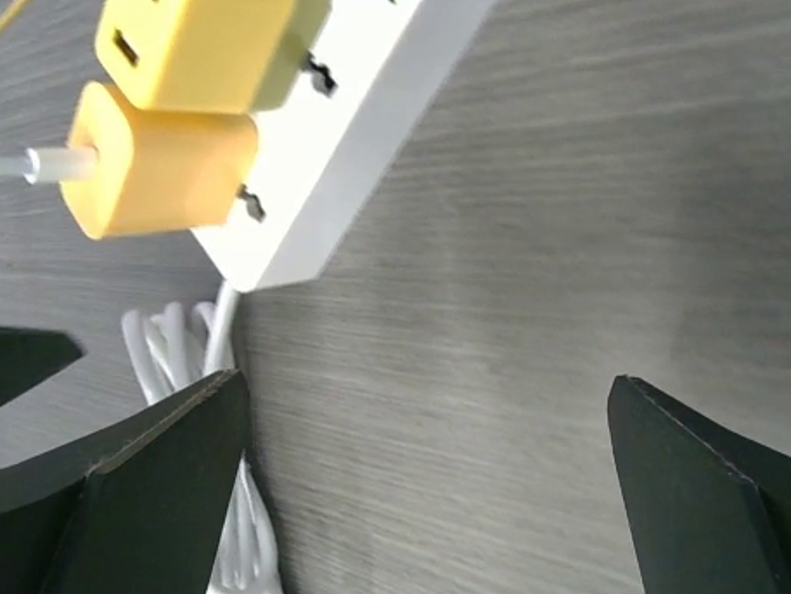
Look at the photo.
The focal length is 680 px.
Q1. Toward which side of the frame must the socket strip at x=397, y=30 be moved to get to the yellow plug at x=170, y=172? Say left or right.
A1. left

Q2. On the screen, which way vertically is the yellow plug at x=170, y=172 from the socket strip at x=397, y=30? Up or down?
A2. down

